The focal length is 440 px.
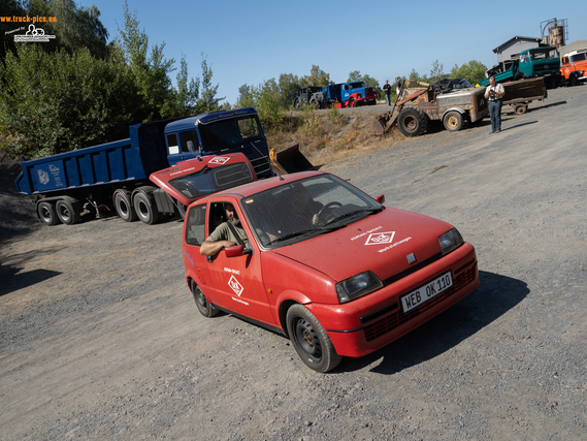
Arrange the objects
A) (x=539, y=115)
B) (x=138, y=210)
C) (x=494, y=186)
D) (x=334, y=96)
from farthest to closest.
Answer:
1. (x=334, y=96)
2. (x=539, y=115)
3. (x=138, y=210)
4. (x=494, y=186)

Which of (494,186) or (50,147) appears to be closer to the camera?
(494,186)

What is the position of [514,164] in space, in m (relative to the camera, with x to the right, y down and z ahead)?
(5.20, -1.31, 10.40)

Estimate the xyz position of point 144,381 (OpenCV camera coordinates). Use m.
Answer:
(-1.45, 1.57, 4.34)

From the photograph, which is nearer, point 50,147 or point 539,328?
point 539,328

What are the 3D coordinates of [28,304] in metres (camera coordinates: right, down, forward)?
(-4.98, 1.57, 8.37)

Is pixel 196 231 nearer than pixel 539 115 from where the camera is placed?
Yes

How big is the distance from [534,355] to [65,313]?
6.94 metres

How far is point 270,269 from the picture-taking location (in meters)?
3.92

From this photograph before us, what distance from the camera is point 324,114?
28.6 meters

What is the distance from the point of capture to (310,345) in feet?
12.5

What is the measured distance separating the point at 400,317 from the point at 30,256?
1264cm

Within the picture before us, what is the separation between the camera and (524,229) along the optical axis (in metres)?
6.13

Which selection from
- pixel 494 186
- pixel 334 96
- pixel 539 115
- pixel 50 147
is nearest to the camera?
pixel 494 186

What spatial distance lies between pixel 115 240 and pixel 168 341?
8.41m

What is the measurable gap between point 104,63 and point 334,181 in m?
23.5

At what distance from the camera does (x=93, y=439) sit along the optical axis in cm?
356

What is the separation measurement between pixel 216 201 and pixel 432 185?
281 inches

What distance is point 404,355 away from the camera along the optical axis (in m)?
3.76

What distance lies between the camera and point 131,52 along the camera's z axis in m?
25.8

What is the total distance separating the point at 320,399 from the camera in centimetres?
344

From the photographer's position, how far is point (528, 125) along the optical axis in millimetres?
15908

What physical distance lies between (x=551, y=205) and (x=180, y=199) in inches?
287
